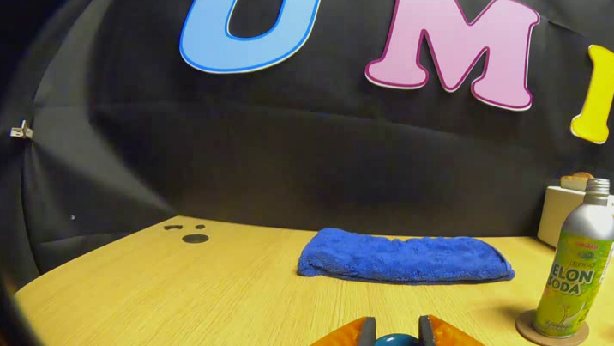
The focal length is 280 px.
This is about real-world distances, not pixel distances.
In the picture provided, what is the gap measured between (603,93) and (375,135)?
562 mm

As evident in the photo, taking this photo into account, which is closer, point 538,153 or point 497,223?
point 538,153

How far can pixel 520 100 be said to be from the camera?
0.392 meters

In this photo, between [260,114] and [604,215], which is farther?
[260,114]

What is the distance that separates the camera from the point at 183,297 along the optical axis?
0.908 ft

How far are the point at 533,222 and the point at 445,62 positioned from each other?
45.6cm

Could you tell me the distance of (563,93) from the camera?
36.5cm

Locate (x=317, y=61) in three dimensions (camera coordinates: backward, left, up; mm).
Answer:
(-467, -6, 230)

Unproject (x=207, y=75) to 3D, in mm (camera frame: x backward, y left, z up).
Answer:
(-504, 215, 221)

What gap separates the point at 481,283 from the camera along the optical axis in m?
0.286

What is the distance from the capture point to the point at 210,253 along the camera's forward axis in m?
0.432

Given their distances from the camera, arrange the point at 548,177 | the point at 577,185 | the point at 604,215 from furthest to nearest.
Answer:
1. the point at 548,177
2. the point at 577,185
3. the point at 604,215

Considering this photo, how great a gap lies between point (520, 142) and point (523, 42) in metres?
0.250

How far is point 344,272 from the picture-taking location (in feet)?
1.100

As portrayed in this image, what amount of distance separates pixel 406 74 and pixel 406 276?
0.379m

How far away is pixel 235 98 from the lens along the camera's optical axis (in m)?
0.509

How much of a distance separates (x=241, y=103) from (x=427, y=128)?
1.161 ft

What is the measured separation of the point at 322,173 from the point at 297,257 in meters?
0.182

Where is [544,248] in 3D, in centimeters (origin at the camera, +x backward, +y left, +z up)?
(-38.8, -48.3, -17.5)

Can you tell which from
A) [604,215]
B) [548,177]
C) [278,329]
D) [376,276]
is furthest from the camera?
[548,177]

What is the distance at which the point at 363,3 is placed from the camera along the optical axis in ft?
1.425

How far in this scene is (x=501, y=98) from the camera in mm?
402
